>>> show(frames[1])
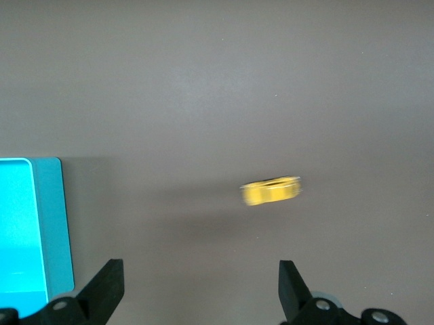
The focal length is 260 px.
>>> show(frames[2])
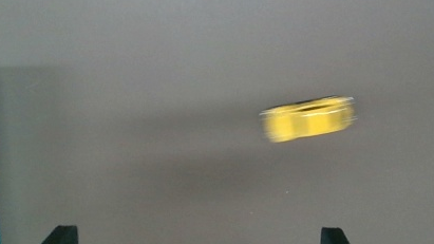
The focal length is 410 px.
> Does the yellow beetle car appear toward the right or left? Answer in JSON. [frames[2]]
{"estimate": "right"}
